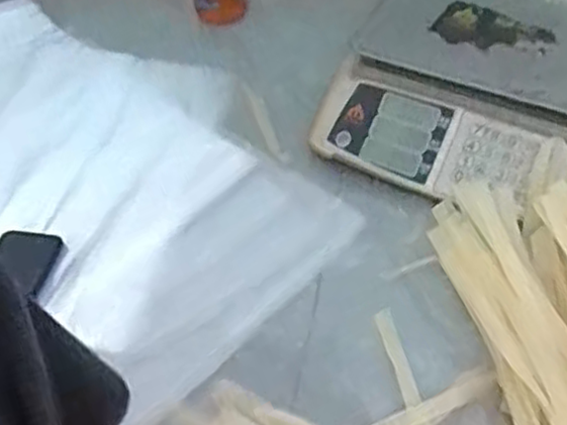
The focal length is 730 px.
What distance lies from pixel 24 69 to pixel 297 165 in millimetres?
436

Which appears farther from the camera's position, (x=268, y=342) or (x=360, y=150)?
(x=360, y=150)

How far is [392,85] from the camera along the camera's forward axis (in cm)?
88.4

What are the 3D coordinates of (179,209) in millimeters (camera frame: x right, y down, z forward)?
(-124, -4, 877)

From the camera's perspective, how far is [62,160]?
3.098 ft

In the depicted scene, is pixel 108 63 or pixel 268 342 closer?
pixel 268 342

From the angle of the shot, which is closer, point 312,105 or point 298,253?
point 298,253

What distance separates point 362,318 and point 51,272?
1.157 feet

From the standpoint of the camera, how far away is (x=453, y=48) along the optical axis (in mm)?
892

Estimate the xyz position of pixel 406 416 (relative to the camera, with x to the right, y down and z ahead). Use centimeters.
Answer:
(11.5, 19.1, 68.3)

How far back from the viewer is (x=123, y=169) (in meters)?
0.902

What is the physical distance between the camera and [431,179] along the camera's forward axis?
33.39 inches

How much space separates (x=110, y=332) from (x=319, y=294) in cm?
22.5

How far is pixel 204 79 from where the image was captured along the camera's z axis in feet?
3.253

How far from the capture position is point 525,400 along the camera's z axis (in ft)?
2.175

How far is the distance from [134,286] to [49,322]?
1.138 ft

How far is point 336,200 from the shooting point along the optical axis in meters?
0.865

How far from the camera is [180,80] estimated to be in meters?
0.984

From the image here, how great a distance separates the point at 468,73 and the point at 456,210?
0.601 feet

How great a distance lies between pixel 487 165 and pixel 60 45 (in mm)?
644

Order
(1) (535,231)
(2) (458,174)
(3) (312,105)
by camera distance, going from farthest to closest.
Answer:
(3) (312,105) > (2) (458,174) > (1) (535,231)

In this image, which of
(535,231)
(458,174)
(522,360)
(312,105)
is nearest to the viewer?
(522,360)

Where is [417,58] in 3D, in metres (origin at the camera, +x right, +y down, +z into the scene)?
(0.166, -0.191, 0.889)
